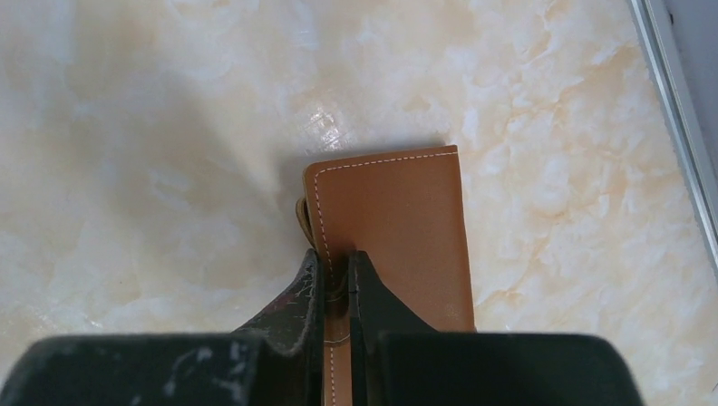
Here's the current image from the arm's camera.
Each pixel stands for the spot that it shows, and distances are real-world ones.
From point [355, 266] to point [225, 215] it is 6.3 cm.
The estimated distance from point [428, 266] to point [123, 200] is 12.1 cm.
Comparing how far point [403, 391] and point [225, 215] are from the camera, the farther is point [225, 215].
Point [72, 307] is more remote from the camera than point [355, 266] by 2.3 cm.
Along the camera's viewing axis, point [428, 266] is 16.3 cm out.
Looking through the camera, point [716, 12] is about 19.3 cm away.
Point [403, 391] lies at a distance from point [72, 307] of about 16.2 cm.
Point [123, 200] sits 14.4 cm from the camera.
